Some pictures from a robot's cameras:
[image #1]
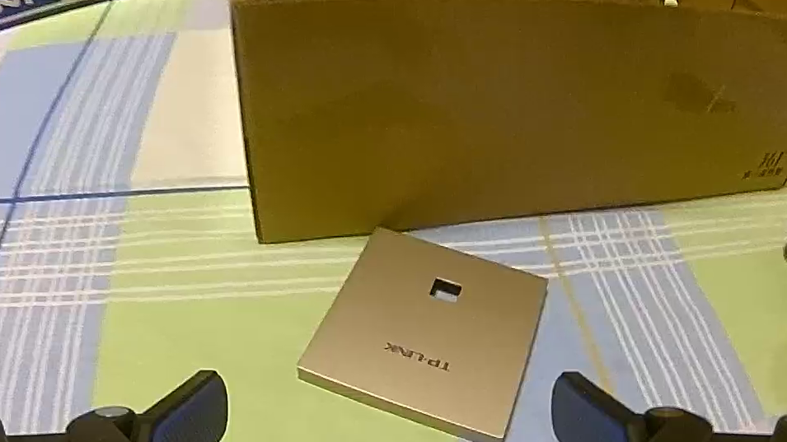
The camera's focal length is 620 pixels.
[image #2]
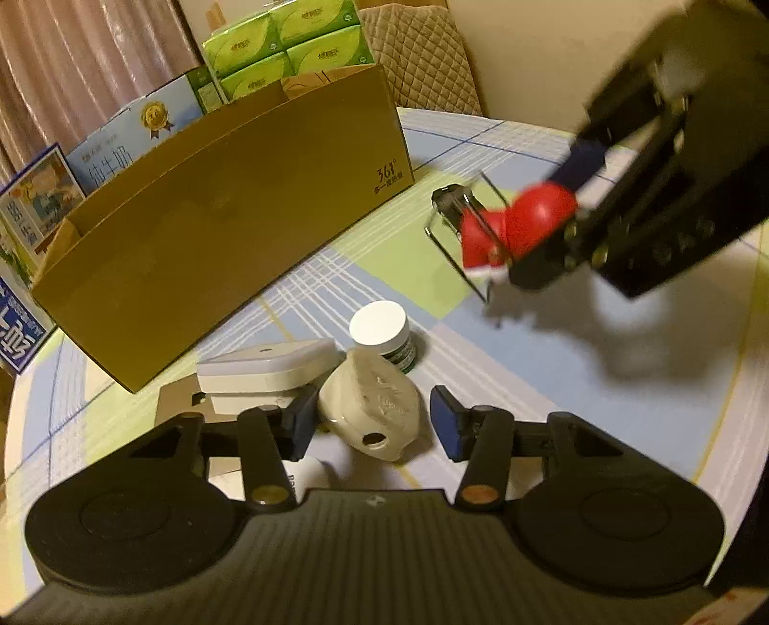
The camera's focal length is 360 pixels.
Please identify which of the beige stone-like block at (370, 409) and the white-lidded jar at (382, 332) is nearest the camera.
The beige stone-like block
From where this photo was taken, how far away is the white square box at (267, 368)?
About 14.8 cm
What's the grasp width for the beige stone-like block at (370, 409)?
About 4.7 cm
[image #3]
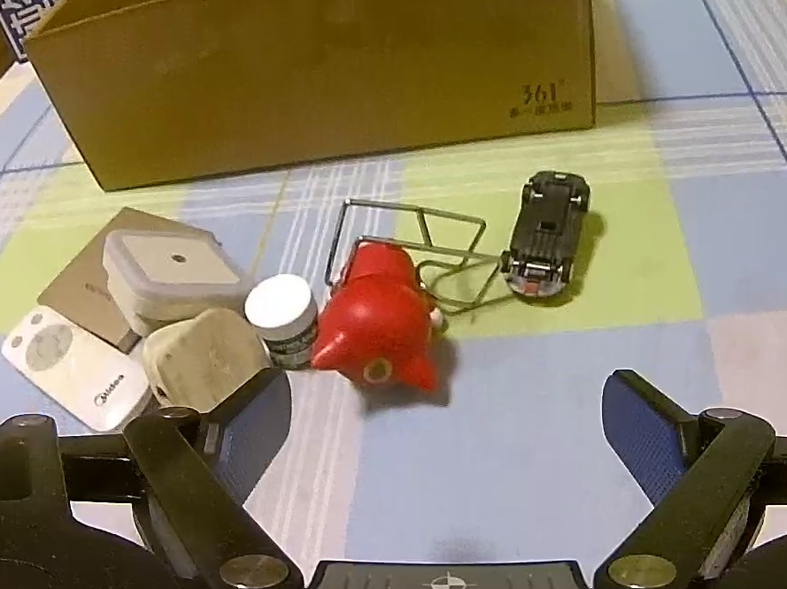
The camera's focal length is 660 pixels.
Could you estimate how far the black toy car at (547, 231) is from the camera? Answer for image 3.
About 30.5 cm
